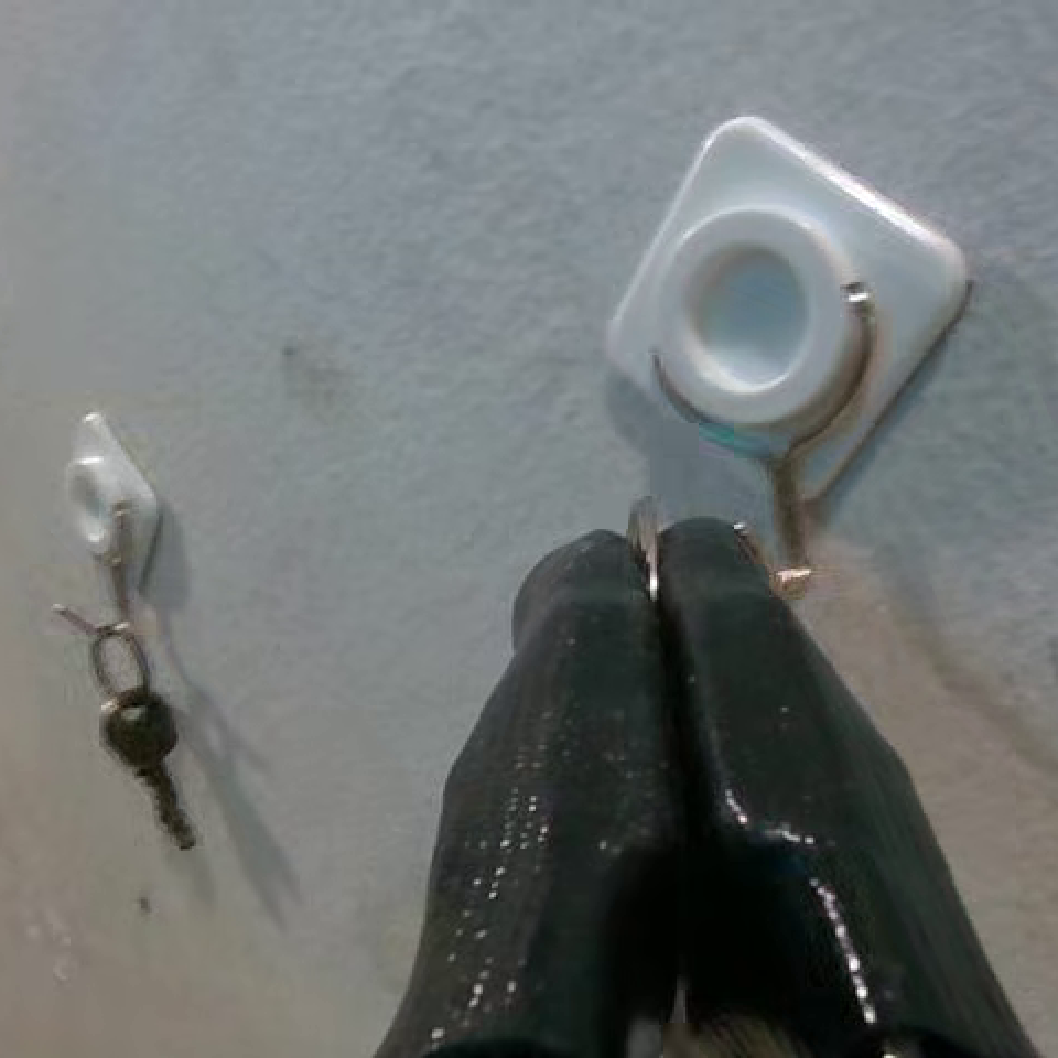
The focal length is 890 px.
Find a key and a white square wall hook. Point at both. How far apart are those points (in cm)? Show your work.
Key: pixel (139, 726), depth: about 26.9 cm
White square wall hook: pixel (741, 329), depth: about 12.2 cm
Offset in the image plane: about 18.1 cm
Depth offset = 26.9 - 12.2 = 14.7 cm
Total distance = sqrt(offset in the image plane^2 + depth offset^2) = sqrt(18.1^2 + 14.7^2) = 23.3 cm
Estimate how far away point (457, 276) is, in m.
0.162
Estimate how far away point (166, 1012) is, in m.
0.351
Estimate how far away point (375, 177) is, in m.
0.168
